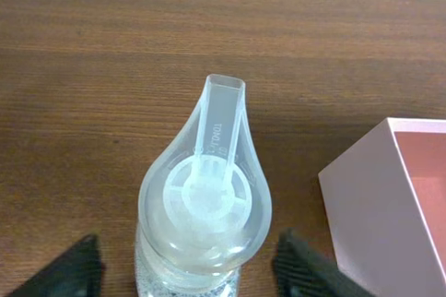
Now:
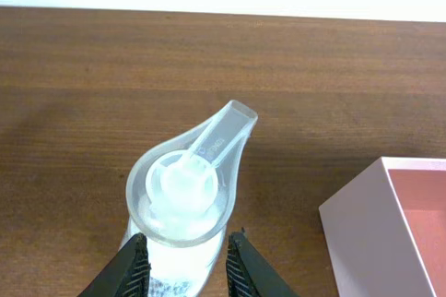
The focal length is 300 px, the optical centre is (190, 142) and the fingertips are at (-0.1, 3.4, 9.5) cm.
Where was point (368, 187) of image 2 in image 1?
[372, 152]
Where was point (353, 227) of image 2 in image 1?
[354, 192]
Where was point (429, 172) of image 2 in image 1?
[436, 135]
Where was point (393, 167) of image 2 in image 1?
[400, 129]
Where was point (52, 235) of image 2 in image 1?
[46, 201]
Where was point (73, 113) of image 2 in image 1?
[65, 78]
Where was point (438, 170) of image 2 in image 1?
out of view
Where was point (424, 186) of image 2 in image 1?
[429, 152]
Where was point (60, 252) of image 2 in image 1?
[54, 217]
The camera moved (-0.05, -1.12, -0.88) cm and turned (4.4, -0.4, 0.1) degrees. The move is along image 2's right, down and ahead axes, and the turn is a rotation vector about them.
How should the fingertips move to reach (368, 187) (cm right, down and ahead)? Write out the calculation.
In image 1: (372, 152)
Lens distortion: small, but the parallax is too slight for a reliable depth
Depth ≈ 20.4 cm
Right of the camera = (x − centre x) × depth / focal length = (368 − 190) × 20.4 / 300 = 12.1 cm
Down from the camera = (y − centre y) × depth / focal length = (187 − 142) × 20.4 / 300 = 3.1 cm
From the fingertips = (right, down, depth) − fingertips = (12.1, 3.1, 20.4) − (-0.1, 3.4, 9.5) = (12.2, -0.3, 10.9) cm
Between the fingers? no
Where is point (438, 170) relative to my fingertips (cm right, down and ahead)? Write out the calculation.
In image 1: out of view, so can't triangulate
Depth ≈ 20.1 cm
Right of the camera ≈ 16.8 cm
Down from the camera ≈ 1.9 cm
From the fingertips = (right, down, depth) − fingertips = (16.8, 1.9, 20.1) − (-0.1, 3.4, 9.5) = (16.9, -1.5, 10.6) cm
Between the fingers? no
